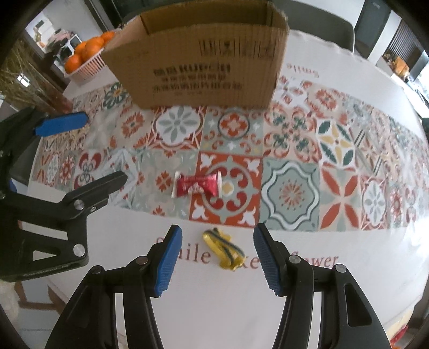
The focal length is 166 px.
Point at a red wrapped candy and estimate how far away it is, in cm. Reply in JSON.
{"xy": [198, 185], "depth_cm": 20.8}
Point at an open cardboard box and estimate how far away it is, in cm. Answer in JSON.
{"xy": [198, 62], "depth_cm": 15.7}
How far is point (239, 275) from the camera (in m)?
0.197
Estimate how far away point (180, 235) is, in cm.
11.3
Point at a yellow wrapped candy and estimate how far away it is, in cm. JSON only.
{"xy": [224, 248], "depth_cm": 18.4}
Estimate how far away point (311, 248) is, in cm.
19.4
